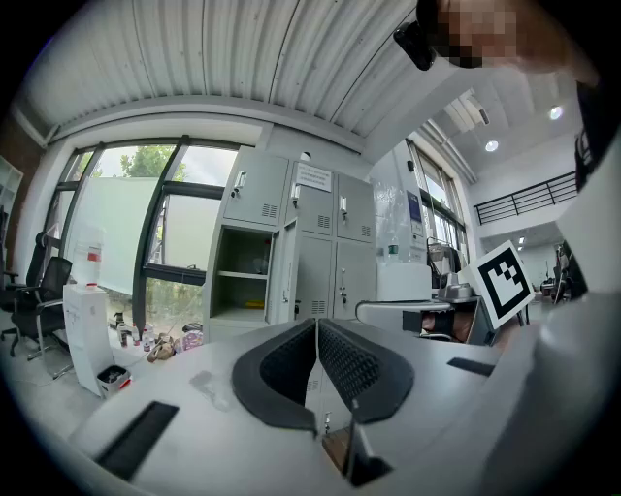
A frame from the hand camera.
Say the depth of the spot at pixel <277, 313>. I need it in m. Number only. 0.488
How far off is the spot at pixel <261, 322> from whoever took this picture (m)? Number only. 0.596
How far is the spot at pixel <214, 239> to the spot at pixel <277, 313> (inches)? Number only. 16.5
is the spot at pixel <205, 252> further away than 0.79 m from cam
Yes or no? yes
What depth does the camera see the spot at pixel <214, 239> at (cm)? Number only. 57.9
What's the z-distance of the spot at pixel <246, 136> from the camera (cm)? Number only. 131.5
